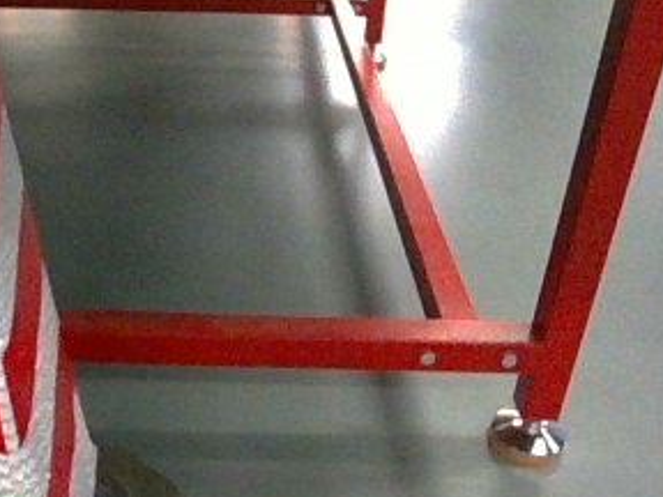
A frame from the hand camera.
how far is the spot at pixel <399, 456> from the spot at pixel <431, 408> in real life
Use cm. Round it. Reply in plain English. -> The distance from the spot at pixel <431, 408> to the spot at pixel <399, 456> is 9 cm.
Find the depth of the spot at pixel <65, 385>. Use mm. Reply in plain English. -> Relative to the camera, the spot at pixel <65, 385> sits at a depth of 687 mm.
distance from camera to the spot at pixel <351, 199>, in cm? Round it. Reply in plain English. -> The distance from the camera to the spot at pixel <351, 199> is 148 cm.
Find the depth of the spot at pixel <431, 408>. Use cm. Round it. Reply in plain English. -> The camera sees the spot at pixel <431, 408> at a depth of 102 cm.
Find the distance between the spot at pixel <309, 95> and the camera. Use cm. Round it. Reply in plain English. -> Relative to the camera, the spot at pixel <309, 95> sits at a depth of 194 cm.
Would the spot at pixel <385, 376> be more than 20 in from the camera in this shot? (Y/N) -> Y
